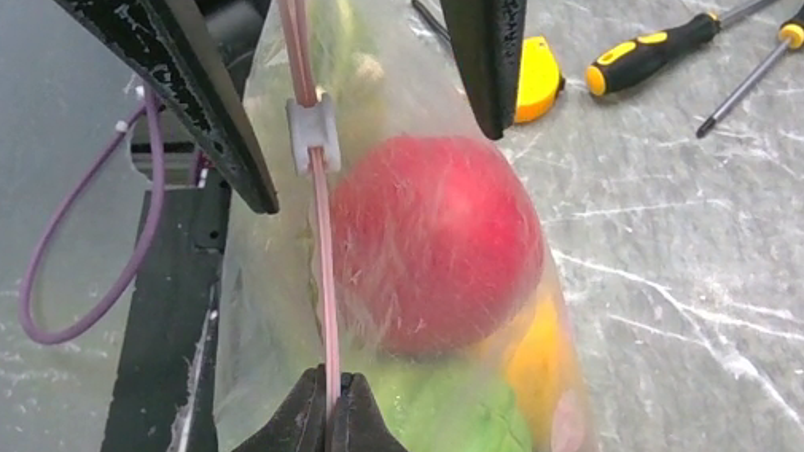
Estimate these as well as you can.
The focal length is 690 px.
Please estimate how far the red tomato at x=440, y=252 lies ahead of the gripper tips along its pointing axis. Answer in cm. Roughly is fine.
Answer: 6
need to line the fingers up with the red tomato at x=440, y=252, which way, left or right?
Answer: right
